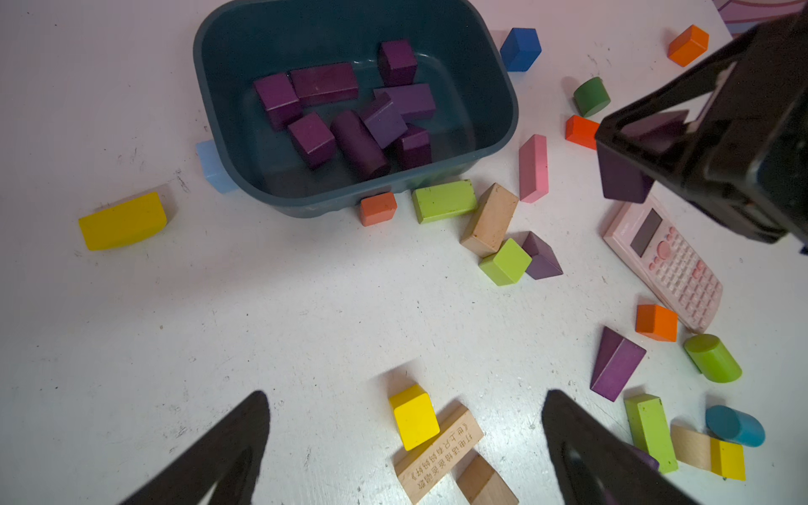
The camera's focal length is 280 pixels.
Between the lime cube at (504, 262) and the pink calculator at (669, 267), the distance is 20.8 cm.
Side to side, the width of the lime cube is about 3.9 cm.
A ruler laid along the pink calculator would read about 15.2 cm.
